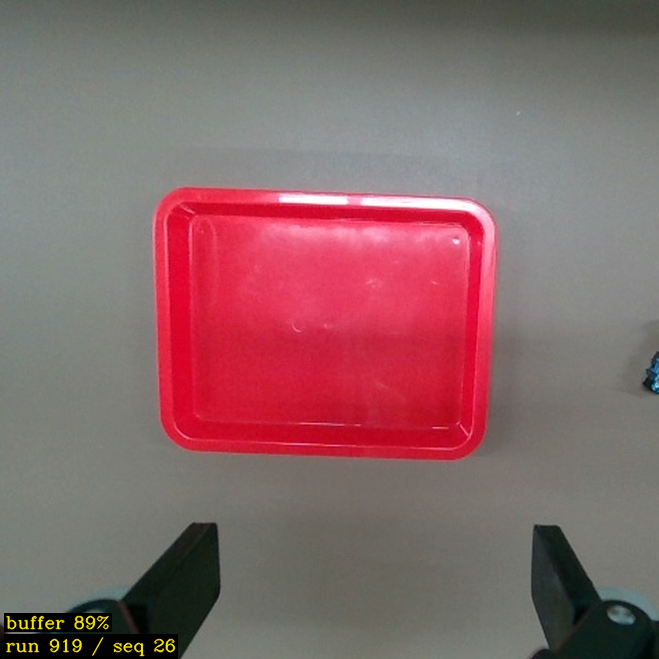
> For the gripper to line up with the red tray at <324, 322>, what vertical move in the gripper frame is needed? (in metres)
up by 0.042 m
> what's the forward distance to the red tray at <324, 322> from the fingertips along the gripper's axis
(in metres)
0.395 m
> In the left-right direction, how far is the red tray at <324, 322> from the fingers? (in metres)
left by 0.080 m
